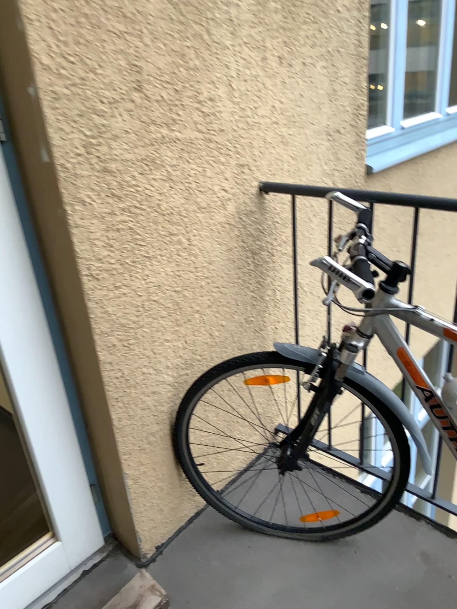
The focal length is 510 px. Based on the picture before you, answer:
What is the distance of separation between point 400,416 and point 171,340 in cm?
66

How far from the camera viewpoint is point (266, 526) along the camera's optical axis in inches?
63.7

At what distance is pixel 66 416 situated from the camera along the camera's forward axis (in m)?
1.43

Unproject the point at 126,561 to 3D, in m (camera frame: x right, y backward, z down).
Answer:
(-0.32, -1.60, 0.84)

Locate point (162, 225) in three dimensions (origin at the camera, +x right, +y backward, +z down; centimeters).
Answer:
(-18, -135, -19)

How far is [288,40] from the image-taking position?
5.13 ft

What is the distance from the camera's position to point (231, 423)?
179cm

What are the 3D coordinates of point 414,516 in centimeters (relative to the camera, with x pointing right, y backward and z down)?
(59, -160, 69)

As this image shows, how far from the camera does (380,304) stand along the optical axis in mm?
1139

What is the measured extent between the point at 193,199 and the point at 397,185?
128 cm

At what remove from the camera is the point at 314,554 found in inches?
60.8

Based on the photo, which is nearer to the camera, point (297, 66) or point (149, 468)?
point (149, 468)

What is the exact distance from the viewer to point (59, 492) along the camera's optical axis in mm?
1465

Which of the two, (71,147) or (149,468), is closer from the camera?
(71,147)

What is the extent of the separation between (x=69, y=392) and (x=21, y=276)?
39 centimetres

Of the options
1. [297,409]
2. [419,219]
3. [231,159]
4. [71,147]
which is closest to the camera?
[71,147]

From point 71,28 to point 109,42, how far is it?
9 centimetres

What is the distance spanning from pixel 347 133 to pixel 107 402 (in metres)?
1.33

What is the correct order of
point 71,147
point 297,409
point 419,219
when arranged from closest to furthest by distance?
point 71,147 < point 297,409 < point 419,219

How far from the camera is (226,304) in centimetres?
163

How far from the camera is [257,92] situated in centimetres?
152

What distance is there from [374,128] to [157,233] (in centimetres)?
162

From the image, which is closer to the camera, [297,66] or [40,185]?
[40,185]
